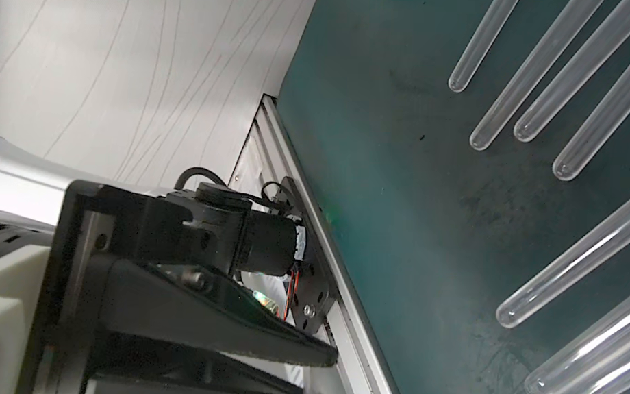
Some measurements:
Input: Say the depth of point column 61, row 262. I need it in inches.
Output: 6.3 in
Input: Say the depth of point column 623, row 208. I need it in inches.
Output: 8.6 in
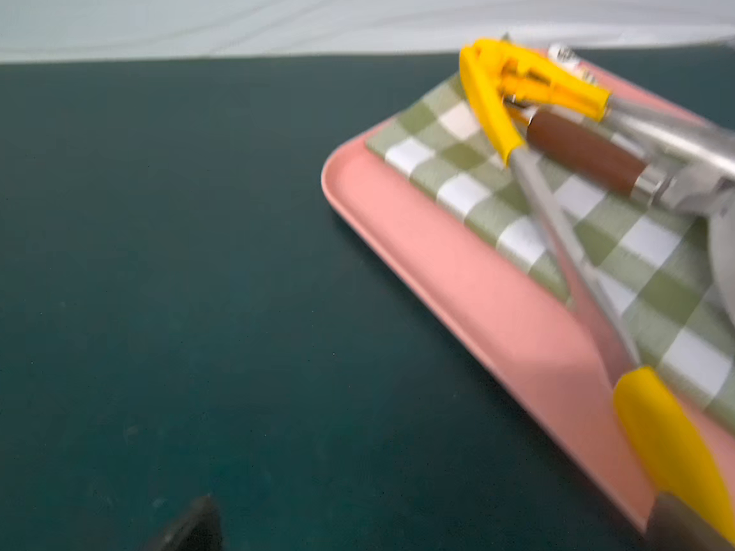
Input: Say the depth of the pink tray at pixel column 463, row 301. I need it in inches.
Output: 8.6 in
Input: Say the depth of point column 21, row 242. I need it in inches.
Output: 11.8 in
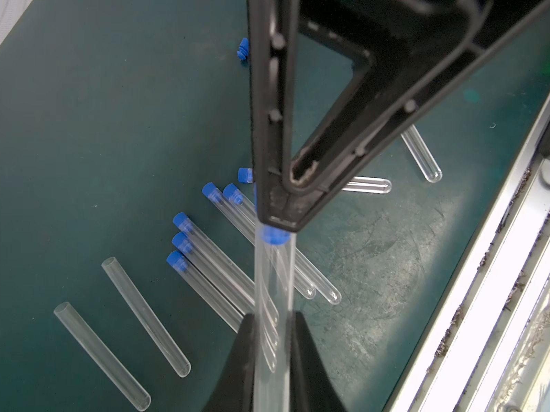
Input: Say the depth of the mat at pixel column 53, row 142. I need it in inches.
Output: 12.2 in
Input: Say the depth of point column 143, row 130. I need it in inches.
Output: 11.4 in
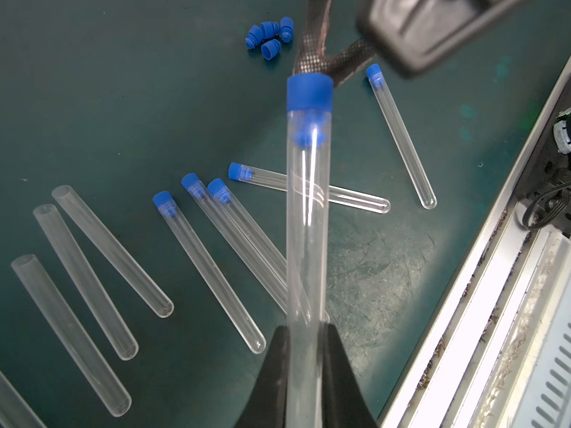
Input: Say the depth of the held tube at pixel column 306, row 259. I need it in inches.
Output: 3.4 in
Input: Say the depth of point column 362, row 260. I need it in inches.
Output: 8.7 in
